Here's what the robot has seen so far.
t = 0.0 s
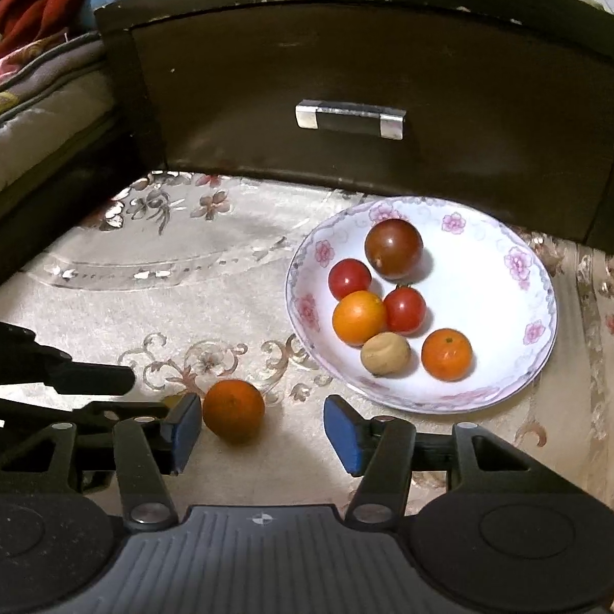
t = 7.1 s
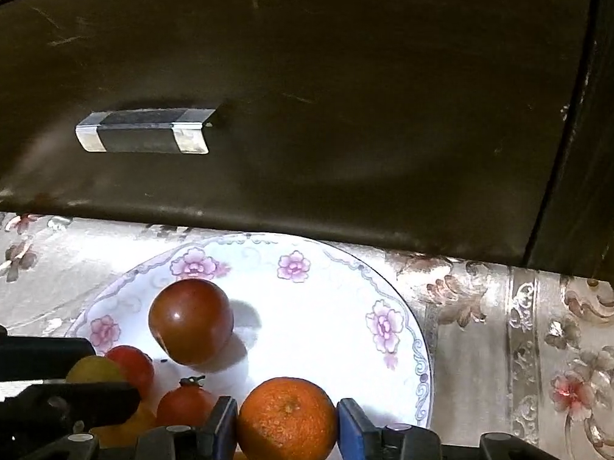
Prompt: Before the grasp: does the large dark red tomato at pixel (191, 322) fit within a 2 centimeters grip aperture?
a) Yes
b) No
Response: b)

